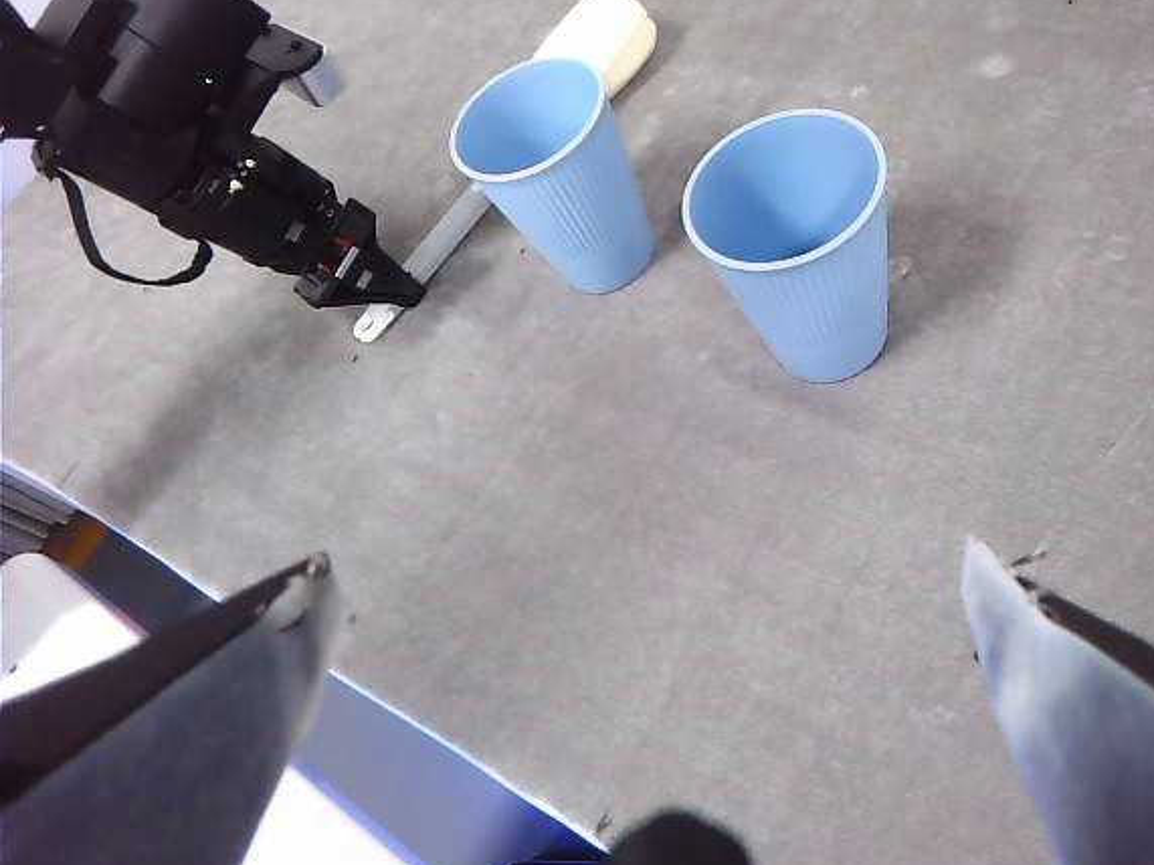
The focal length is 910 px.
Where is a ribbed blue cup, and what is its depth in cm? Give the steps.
Position in the image: (536, 140)
Edge pixels: (509, 70), (590, 292)
Apparent size = √((590 − 509)² + (292 − 70)²) = 236 px
Physical size ≈ 12.1 cm
Distance from the camera = focal length × physical size ÷ apparent size = 910 × 12.1 ÷ 236 = 46.7 cm
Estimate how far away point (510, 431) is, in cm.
48.6
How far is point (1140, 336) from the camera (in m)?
0.390
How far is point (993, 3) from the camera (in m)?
0.518
